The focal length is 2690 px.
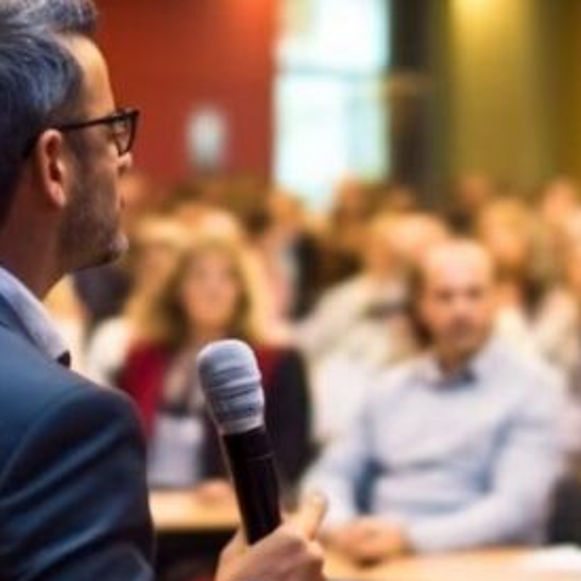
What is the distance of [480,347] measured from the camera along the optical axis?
622 centimetres

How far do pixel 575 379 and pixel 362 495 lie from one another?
9.67 feet

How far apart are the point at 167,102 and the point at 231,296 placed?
1097cm

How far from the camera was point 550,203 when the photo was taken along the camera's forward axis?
14.0 m

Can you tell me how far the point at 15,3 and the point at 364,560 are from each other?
3600 mm

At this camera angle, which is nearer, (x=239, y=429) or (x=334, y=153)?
(x=239, y=429)

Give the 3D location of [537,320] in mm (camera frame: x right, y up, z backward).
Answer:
(921, -110, -10013)

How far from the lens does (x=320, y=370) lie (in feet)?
29.9

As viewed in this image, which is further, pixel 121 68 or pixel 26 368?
pixel 121 68

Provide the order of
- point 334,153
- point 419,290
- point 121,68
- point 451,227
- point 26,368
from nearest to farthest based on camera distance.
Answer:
1. point 26,368
2. point 419,290
3. point 451,227
4. point 121,68
5. point 334,153

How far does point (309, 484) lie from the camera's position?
6.41 metres

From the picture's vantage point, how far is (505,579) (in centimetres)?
521

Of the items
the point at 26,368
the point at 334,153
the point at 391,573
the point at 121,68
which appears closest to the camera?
the point at 26,368

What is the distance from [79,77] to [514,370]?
4.22 meters

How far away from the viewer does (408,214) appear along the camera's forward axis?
1125cm

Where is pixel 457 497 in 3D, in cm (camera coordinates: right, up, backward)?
(38, -47, -611)

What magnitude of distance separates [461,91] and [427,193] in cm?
128

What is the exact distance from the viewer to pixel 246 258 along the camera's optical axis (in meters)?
7.01

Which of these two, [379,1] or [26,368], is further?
[379,1]

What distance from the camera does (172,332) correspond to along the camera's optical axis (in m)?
6.96

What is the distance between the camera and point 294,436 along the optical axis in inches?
265

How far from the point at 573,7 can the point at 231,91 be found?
4652 mm

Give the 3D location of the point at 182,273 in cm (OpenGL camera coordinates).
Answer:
(-28, 4, -694)
